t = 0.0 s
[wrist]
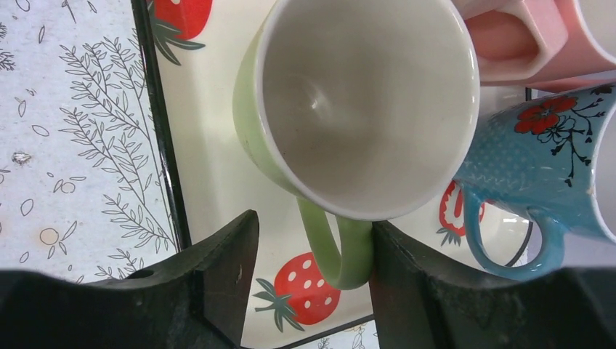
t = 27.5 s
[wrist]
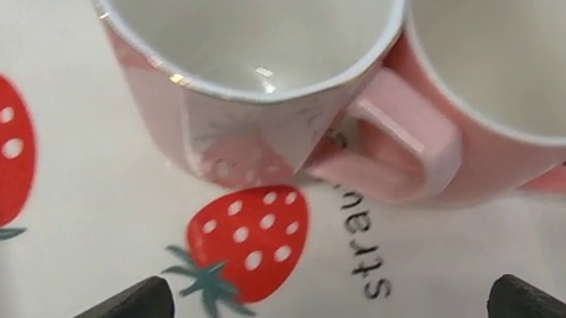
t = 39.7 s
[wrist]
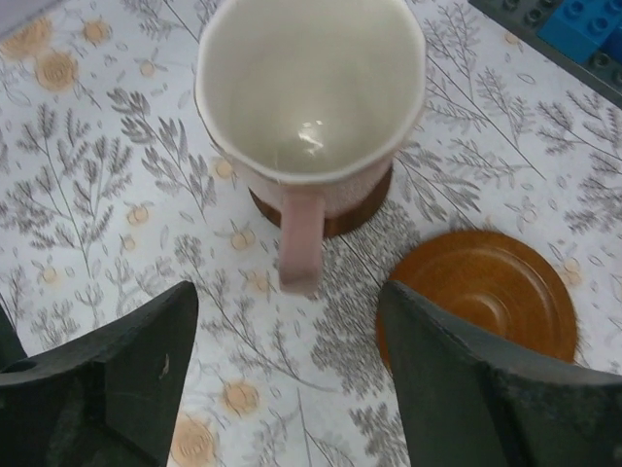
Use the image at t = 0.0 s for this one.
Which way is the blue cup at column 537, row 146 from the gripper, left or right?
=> Right.
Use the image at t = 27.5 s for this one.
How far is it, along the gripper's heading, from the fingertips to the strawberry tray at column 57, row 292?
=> 38 mm.
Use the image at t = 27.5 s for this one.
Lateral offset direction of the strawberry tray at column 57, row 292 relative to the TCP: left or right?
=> Left.
